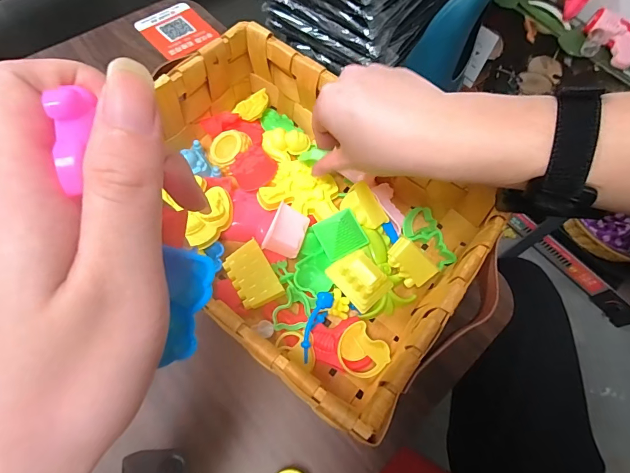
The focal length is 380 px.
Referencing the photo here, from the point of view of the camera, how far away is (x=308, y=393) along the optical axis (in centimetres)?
23.9

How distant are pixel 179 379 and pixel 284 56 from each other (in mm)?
316

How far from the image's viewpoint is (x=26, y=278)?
0.313 ft

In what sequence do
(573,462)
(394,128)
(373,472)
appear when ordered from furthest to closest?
(573,462) → (373,472) → (394,128)

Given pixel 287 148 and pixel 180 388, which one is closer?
pixel 180 388

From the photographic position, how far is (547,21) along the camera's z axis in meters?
1.016

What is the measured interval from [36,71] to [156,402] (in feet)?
0.911

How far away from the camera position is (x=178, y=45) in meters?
0.495

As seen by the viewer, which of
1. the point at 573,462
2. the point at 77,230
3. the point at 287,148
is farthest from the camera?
the point at 573,462

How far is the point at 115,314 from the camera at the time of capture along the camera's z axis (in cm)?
10.5

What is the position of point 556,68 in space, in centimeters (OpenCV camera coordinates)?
(67.3, -46.7, 105.1)

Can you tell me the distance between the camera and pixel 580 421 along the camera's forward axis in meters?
0.470

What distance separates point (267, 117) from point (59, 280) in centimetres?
35.6

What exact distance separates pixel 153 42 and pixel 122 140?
1.568ft

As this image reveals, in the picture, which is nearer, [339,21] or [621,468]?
[339,21]

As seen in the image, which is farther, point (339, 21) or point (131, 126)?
point (339, 21)

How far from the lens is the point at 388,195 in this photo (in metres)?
0.394

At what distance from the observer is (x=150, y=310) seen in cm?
11.2

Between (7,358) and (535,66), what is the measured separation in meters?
1.329

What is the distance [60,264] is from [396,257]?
283 millimetres

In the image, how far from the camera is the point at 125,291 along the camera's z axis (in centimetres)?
10.6

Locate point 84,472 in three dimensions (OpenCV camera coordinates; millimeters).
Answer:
(-66, 68, 109)

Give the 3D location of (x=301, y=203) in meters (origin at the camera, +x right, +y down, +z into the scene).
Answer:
(-0.013, -0.034, 0.379)
